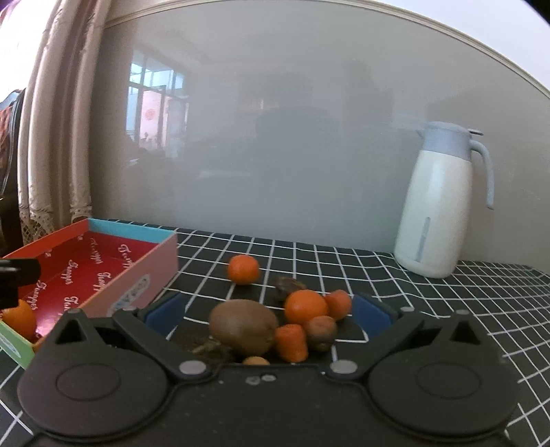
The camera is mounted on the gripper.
**Question:** If I'm looking through this camera, how far away is the surface at 93,273?
1) 159 mm 2) 281 mm 3) 497 mm
**Answer:** 2

**Question:** ok so the surface at 429,134 and the surface at 270,51, which one is further away from the camera in this shot
1) the surface at 270,51 2) the surface at 429,134
**Answer:** 1

**Question:** Figure out whether the surface at 304,333 or the surface at 92,63 is nearer the camera.
1) the surface at 92,63 2) the surface at 304,333
**Answer:** 2

**Question:** How far back from the lens is the surface at 283,73?
1) 253 mm 2) 718 mm 3) 426 mm 4) 1209 mm
**Answer:** 3

**Question:** From where this photo was taken, how far away is the surface at 327,143?
1) 125 mm 2) 239 mm 3) 457 mm
**Answer:** 3

**Question:** Can you measure the surface at 270,51 to the surface at 93,273?
1) 2205 mm 2) 4642 mm 3) 497 mm 4) 1047 mm
**Answer:** 3

**Question:** What's the straight distance from the surface at 304,333 over to the surface at 283,73?
1) 1015 mm 2) 678 mm 3) 303 mm 4) 453 mm
**Answer:** 4

